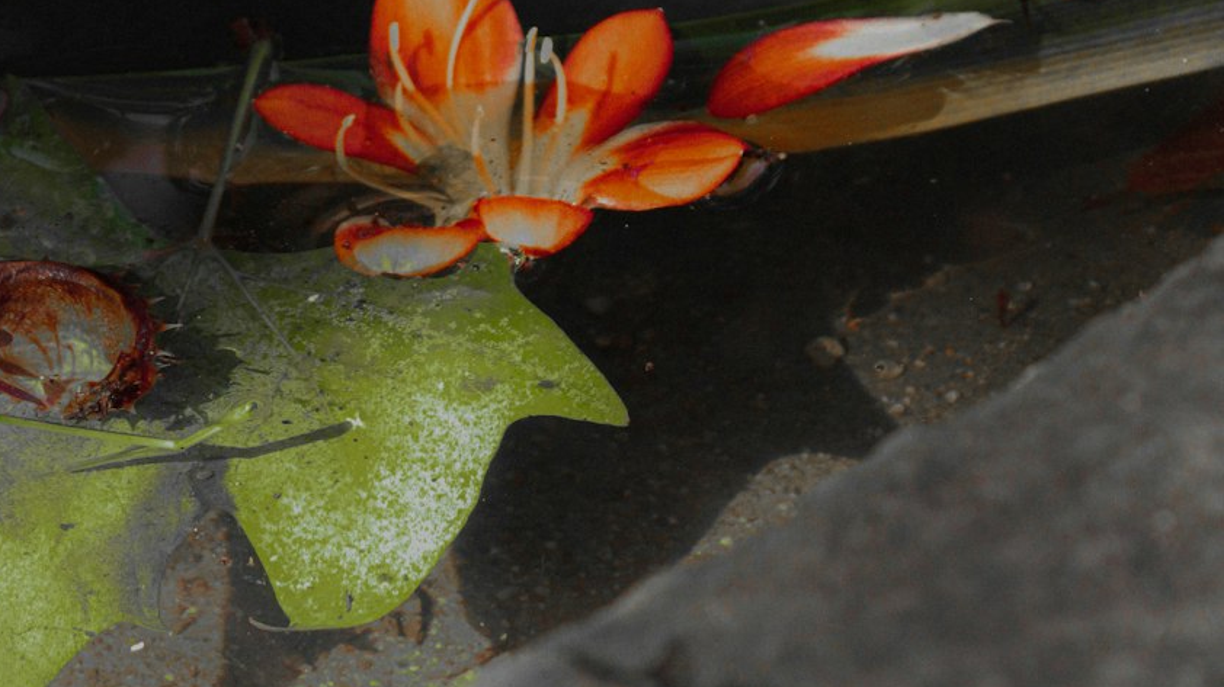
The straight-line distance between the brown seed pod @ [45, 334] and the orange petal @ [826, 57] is 10.4 centimetres.
